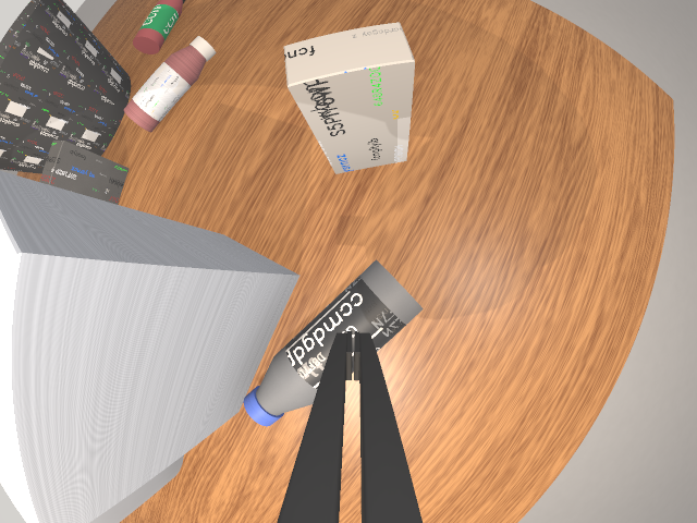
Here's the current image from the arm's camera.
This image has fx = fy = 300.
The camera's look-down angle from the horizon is 81 deg.
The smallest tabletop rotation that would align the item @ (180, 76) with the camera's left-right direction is 46 deg.
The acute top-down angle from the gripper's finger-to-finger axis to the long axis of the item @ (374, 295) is 44 deg.
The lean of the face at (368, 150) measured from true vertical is 0 deg.
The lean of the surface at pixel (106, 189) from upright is 0 deg.
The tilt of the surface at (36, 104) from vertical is 7 deg.
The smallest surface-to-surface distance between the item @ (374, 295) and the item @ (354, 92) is 74 millimetres.
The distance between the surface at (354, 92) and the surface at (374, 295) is 113 millimetres.
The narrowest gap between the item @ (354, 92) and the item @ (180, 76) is 172 millimetres.
